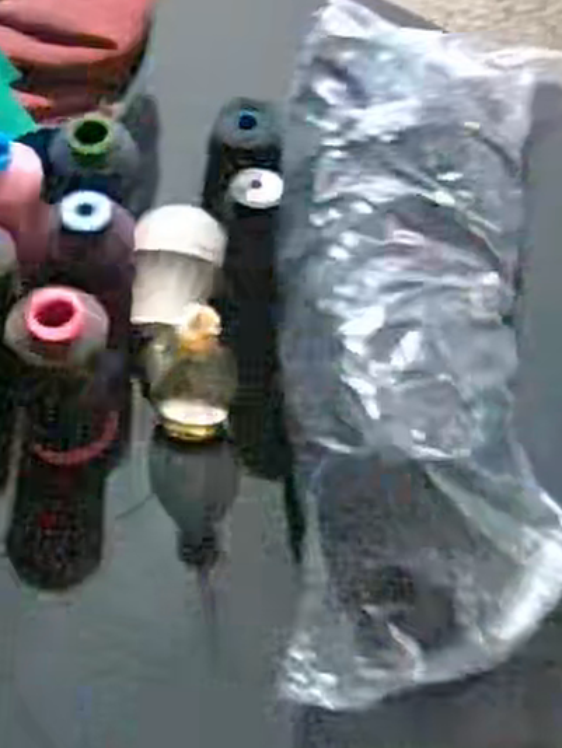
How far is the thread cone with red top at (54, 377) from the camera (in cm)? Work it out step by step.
Edge pixels: (52, 285), (70, 469)
Actual size ≈ 10.6 cm
Size in pixels = sqrt((70 - 52)^2 + (469 - 285)^2) = 185 px
Focal length ≈ 1100 px
Distance = focal length * actual size / size in pixels = 1100 * 10.6 / 185 = 63.0 cm
